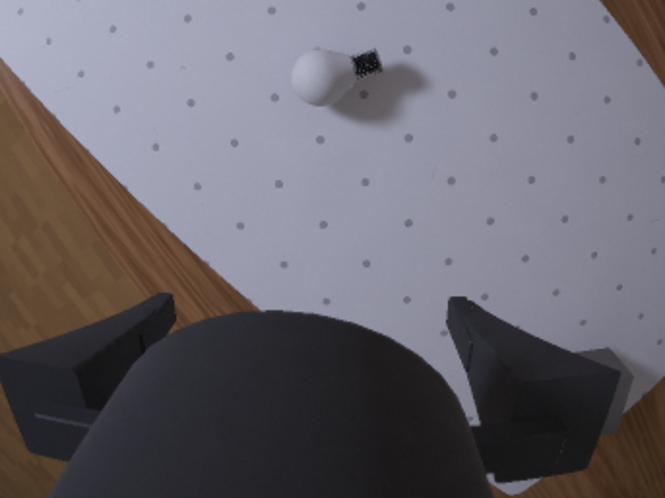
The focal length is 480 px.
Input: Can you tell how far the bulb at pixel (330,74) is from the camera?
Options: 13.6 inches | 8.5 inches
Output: 8.5 inches
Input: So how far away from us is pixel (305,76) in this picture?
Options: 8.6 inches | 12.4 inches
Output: 8.6 inches
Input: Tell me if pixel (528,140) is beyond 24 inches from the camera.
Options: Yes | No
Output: No
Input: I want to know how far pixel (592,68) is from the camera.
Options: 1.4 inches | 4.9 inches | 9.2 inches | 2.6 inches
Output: 9.2 inches
